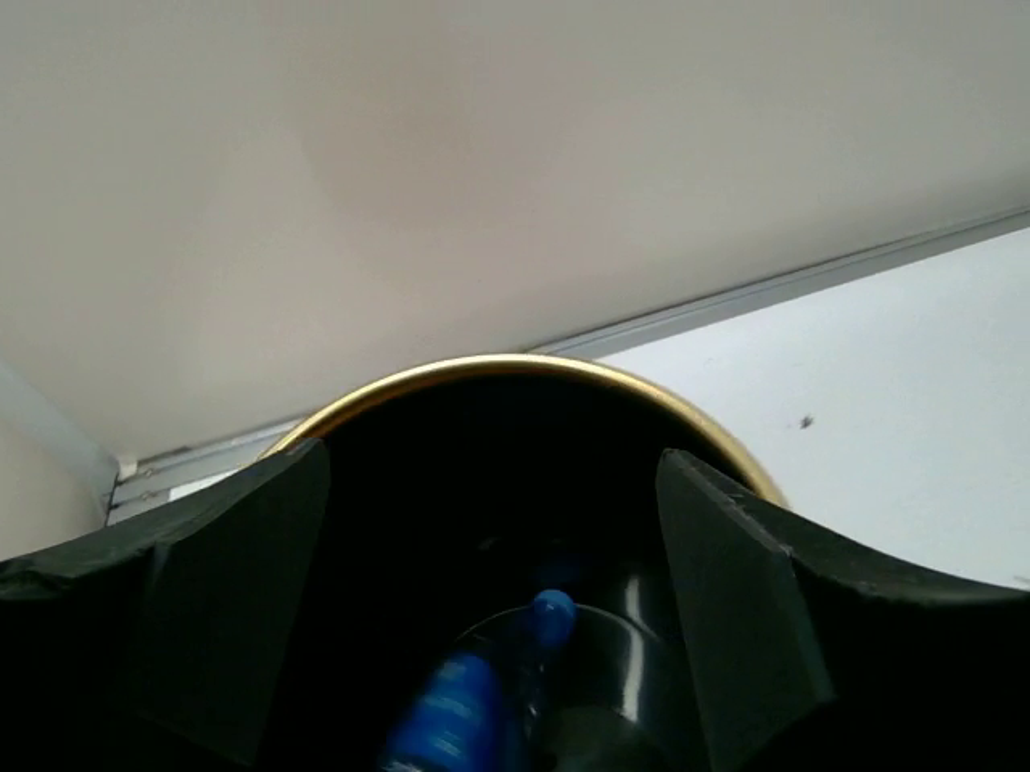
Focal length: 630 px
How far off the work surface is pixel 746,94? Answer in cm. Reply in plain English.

It's 21 centimeters up.

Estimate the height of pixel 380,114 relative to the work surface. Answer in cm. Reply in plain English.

It's 26 centimeters up.

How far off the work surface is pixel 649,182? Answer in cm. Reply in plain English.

Its height is 15 centimeters.

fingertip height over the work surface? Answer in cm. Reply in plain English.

The tips are 33 centimeters up.

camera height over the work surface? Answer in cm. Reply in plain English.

The camera is at 45 centimeters.

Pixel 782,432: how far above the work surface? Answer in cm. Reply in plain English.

Its height is 0 centimeters.

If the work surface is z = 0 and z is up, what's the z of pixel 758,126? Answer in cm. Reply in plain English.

Its height is 17 centimeters.

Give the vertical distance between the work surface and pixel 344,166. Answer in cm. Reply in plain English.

Its height is 23 centimeters.

